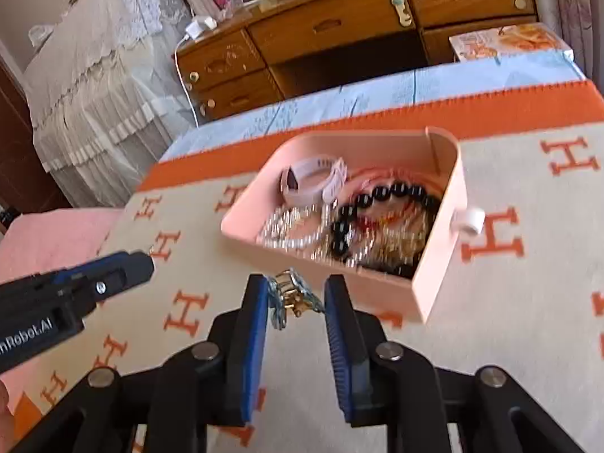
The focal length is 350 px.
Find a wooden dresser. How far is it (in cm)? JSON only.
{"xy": [329, 30], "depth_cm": 91.3}
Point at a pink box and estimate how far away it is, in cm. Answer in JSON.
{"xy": [430, 150], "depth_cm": 26.4}
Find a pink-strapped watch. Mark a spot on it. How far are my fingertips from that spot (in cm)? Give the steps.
Where the fingertips would meet: at (298, 289), depth ≈ 12.9 cm
Pink-strapped watch: at (323, 191), depth ≈ 29.3 cm
Ahead = object depth - fingertip depth = 29.3 - 12.9 = 16.4 cm
Right of the fingertips ≈ 2.3 cm
Down from the fingertips ≈ -3.9 cm
Straight-line distance = √(ahead² + right² + down²) = √(16.4² + 2.3² + (-3.9)²) = 17.0 cm
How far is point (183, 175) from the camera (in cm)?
50.4
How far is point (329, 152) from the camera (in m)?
0.33
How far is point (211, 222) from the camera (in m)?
0.38
